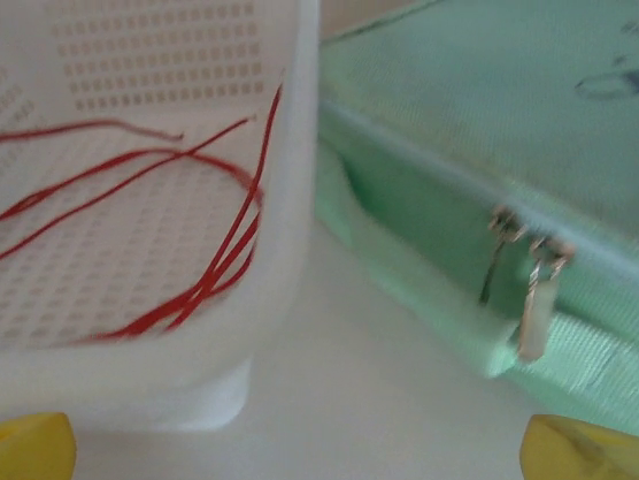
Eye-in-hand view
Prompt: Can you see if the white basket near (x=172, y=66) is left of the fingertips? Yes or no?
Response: yes

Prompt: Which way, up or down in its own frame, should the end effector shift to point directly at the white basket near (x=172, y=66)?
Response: up

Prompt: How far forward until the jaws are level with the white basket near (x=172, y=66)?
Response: 322 millimeters

